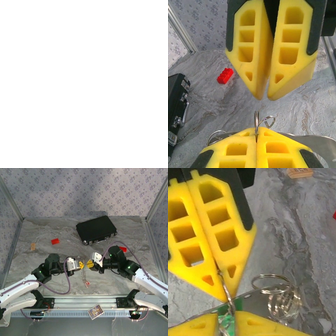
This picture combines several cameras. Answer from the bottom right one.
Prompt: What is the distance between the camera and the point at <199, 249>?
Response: The point at <199, 249> has a depth from the camera of 0.111 m.

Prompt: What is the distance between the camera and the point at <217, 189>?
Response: The point at <217, 189> has a depth from the camera of 0.110 m.

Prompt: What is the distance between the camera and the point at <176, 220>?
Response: The point at <176, 220> has a depth from the camera of 0.103 m.

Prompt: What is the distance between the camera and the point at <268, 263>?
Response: The point at <268, 263> has a depth from the camera of 0.400 m.

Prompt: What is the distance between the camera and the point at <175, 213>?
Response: The point at <175, 213> has a depth from the camera of 0.110 m.

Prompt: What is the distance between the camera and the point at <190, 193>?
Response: The point at <190, 193> has a depth from the camera of 0.105 m.

